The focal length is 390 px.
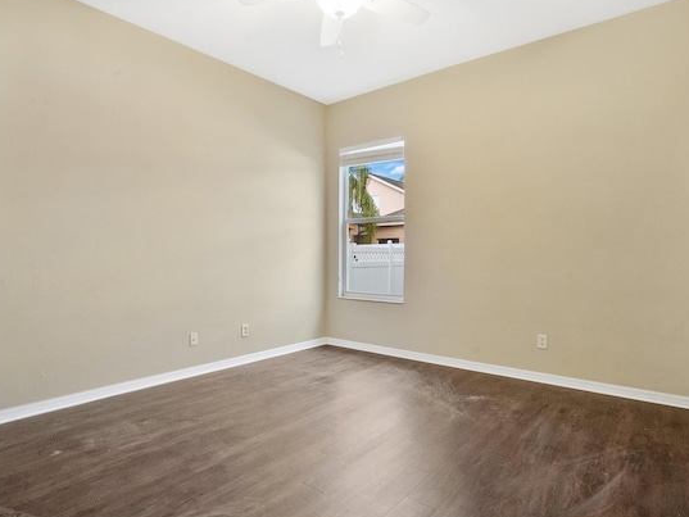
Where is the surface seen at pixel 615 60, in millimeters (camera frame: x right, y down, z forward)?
(2062, -1508, 2999)

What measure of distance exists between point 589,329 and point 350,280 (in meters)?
2.47

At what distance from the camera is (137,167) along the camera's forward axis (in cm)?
305

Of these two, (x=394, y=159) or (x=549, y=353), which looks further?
(x=394, y=159)

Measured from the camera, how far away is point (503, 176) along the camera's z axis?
351 cm

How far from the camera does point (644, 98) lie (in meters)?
2.89

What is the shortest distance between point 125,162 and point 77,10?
1.07 metres

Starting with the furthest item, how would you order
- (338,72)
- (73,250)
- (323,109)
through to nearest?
(323,109)
(338,72)
(73,250)

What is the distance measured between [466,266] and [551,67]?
182 cm

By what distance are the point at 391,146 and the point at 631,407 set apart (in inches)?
122

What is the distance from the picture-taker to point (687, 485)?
1.84 m

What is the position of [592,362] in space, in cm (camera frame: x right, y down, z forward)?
(194, 81, 310)

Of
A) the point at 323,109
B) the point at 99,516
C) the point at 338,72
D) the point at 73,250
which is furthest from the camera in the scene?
the point at 323,109

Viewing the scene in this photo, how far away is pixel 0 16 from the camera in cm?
239

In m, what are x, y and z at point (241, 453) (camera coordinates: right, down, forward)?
(-0.55, 1.04, 2.08)

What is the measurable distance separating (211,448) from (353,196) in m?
3.23

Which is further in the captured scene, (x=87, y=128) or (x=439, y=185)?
(x=439, y=185)

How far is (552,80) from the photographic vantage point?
326 cm

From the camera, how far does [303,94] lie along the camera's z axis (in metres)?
4.42

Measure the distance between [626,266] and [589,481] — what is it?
1.76 m

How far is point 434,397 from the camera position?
2947 mm

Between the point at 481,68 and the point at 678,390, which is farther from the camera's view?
the point at 481,68

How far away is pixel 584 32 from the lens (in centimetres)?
311
